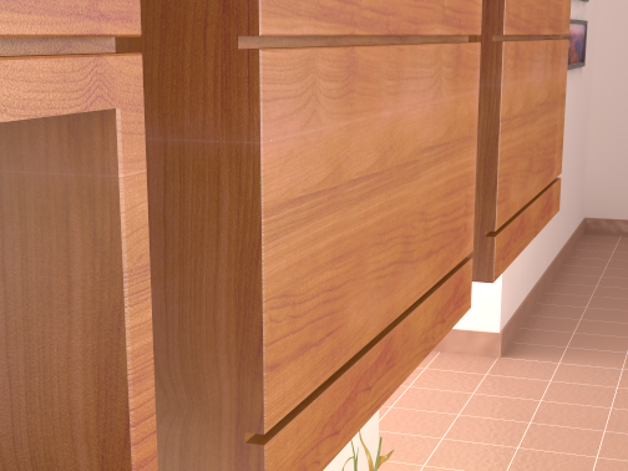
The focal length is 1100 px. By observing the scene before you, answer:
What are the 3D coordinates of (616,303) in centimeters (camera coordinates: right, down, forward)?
(143, 32, 523)

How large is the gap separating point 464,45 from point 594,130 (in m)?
5.61

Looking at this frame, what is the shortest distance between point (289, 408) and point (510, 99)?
1151 millimetres

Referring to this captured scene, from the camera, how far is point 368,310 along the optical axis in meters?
1.24

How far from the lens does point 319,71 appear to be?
1041mm

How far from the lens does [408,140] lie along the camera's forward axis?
4.46 feet

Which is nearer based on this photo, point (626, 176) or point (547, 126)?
point (547, 126)

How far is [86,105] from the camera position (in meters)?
0.66

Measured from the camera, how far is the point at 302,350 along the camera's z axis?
104cm

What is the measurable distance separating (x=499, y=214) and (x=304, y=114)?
105 centimetres

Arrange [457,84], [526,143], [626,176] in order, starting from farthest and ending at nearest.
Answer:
1. [626,176]
2. [526,143]
3. [457,84]

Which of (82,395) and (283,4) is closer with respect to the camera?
(82,395)

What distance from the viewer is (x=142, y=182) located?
727 mm

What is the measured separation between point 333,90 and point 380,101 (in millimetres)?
166

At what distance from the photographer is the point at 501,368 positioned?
4198mm

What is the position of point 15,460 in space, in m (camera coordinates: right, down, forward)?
(-0.21, 0.16, 0.77)

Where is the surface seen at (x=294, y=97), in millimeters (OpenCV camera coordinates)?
(-17, -120, 984)

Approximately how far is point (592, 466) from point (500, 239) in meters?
1.45

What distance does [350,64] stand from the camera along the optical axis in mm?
1128

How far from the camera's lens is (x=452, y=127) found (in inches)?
62.7

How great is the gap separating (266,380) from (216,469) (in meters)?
0.10

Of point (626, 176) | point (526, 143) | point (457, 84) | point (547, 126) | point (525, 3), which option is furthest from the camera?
point (626, 176)

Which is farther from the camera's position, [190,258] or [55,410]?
[190,258]
